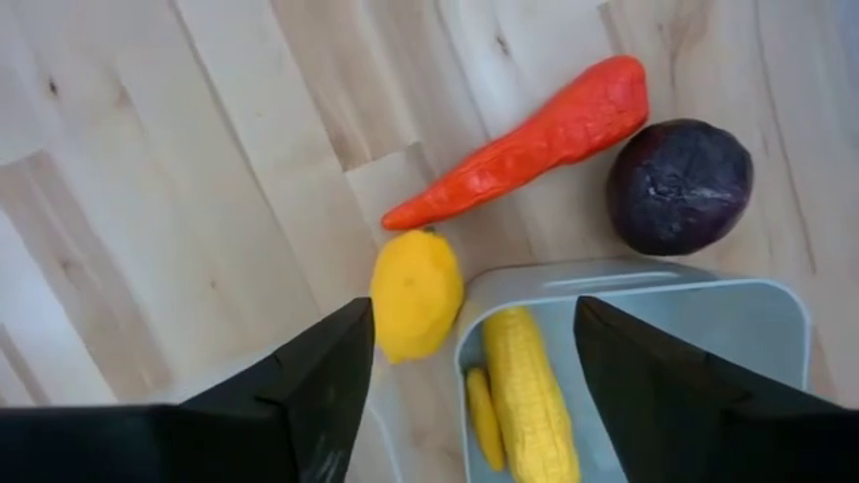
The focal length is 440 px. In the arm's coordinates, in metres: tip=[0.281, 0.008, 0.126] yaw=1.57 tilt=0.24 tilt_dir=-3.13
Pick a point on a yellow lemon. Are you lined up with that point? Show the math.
Yellow lemon: at (418, 291)
Where the gripper would land: (456, 256)
Gap right in the picture ≈ -0.019 m
Gap up in the picture ≈ -0.014 m
Picture right, in the arm's axes = (cos(yaw), sin(yaw)) = (cos(1.57), sin(1.57)) = (0.001, 1.000)
Picture up, in the arm's axes = (-sin(yaw), cos(yaw)) = (-1.000, 0.001)
Move = gap right × picture right + gap up × picture up = -0.019 × (0.001, 1.000) + (-0.014) × (-1.000, 0.001) = (0.014, -0.019) m
Goal = tip + move = (0.281, 0.008) + (0.014, -0.019) = (0.295, -0.011) m
Length of the move = √(0.014² + (-0.019)²) = 0.024 m
Lined up (within 0.02 m)? 0.024 ≥ 0.02, so no
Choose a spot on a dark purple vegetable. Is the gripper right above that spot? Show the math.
Dark purple vegetable: at (678, 187)
Where the gripper would land: (456, 256)
Gap right in the picture ≈ 0.093 m
Gap up in the picture ≈ 0.034 m
Picture right, in the arm's axes = (cos(yaw), sin(yaw)) = (cos(1.57), sin(1.57)) = (0.001, 1.000)
Picture up, in the arm's axes = (-sin(yaw), cos(yaw)) = (-1.000, 0.001)
Move = gap right × picture right + gap up × picture up = 0.093 × (0.001, 1.000) + 0.034 × (-1.000, 0.001) = (-0.034, 0.093) m
Goal = tip + move = (0.281, 0.008) + (-0.034, 0.093) = (0.247, 0.101) m
Length of the move = √((-0.034)² + 0.093²) = 0.099 m
Lined up (within 0.02 m)? 0.099 ≥ 0.02, so no
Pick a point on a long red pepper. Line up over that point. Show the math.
Long red pepper: at (522, 141)
Where the gripper would land: (456, 256)
Gap right in the picture ≈ 0.030 m
Gap up in the picture ≈ 0.055 m
Picture right, in the arm's axes = (cos(yaw), sin(yaw)) = (cos(1.57), sin(1.57)) = (0.001, 1.000)
Picture up, in the arm's axes = (-sin(yaw), cos(yaw)) = (-1.000, 0.001)
Move = gap right × picture right + gap up × picture up = 0.030 × (0.001, 1.000) + 0.055 × (-1.000, 0.001) = (-0.055, 0.030) m
Goal = tip + move = (0.281, 0.008) + (-0.055, 0.030) = (0.226, 0.038) m
Length of the move = √((-0.055)² + 0.030²) = 0.063 m
Lined up already (within 0.02 m)? 0.063 ≥ 0.02, so no
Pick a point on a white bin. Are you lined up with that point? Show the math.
White bin: at (752, 302)
Where the gripper would land: (456, 256)
Gap right in the picture ≈ 0.120 m
Gap up in the picture ≈ -0.013 m
Picture right, in the arm's axes = (cos(yaw), sin(yaw)) = (cos(1.57), sin(1.57)) = (0.001, 1.000)
Picture up, in the arm's axes = (-sin(yaw), cos(yaw)) = (-1.000, 0.001)
Move = gap right × picture right + gap up × picture up = 0.120 × (0.001, 1.000) + (-0.013) × (-1.000, 0.001) = (0.013, 0.120) m
Goal = tip + move = (0.281, 0.008) + (0.013, 0.120) = (0.294, 0.128) m
Length of the move = √(0.013² + 0.120²) = 0.121 m
Lined up (within 0.02 m)? 0.121 ≥ 0.02, so no
